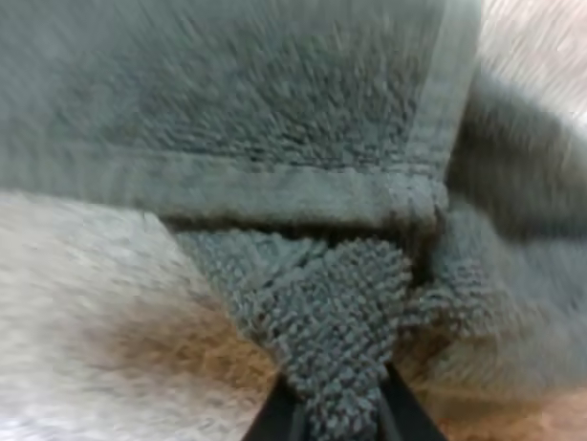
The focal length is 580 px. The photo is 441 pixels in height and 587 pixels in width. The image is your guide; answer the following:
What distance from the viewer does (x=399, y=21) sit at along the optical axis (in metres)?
0.147

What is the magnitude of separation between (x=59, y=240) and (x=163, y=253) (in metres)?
0.035

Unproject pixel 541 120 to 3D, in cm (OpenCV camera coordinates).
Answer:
(6.9, -2.8, 16.3)

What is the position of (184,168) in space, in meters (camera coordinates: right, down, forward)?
(-0.027, -0.013, 0.148)

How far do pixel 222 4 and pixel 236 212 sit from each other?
5.5 centimetres

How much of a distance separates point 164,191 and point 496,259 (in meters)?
0.087

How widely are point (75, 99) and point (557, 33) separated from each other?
0.498ft

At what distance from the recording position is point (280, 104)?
146mm

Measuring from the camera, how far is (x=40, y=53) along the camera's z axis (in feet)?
0.522

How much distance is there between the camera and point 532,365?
0.491 feet

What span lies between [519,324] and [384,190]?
0.049 metres

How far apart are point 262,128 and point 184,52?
2.9 cm

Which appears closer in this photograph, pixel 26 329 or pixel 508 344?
pixel 508 344

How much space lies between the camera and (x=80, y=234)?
0.199 metres

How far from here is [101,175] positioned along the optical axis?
15.6 cm

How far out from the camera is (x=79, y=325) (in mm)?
200

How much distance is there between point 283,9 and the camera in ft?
0.488

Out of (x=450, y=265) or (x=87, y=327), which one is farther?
(x=87, y=327)

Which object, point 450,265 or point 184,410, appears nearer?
point 450,265

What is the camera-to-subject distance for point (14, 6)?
6.11 inches

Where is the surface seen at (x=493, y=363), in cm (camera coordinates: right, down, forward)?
(5.1, 3.6, 14.7)
